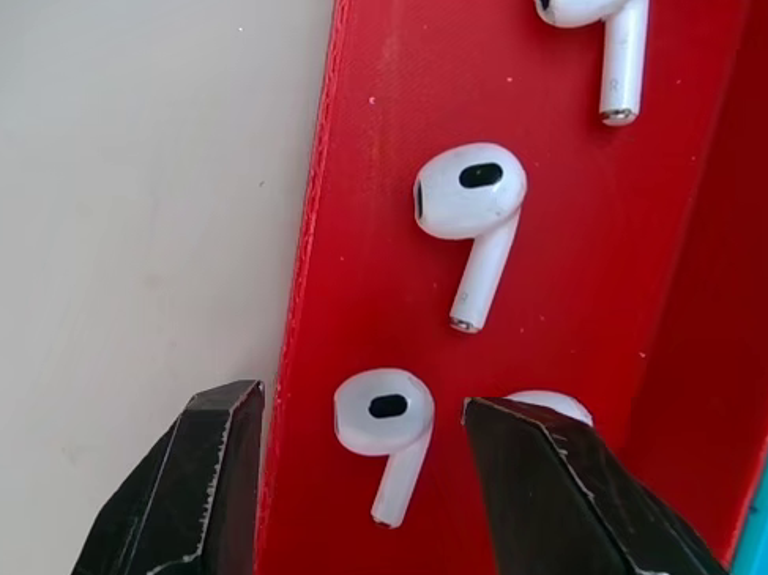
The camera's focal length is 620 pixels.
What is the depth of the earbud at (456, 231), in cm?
10.4
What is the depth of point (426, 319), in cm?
11.2
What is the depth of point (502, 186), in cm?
9.6
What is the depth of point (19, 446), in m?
0.114
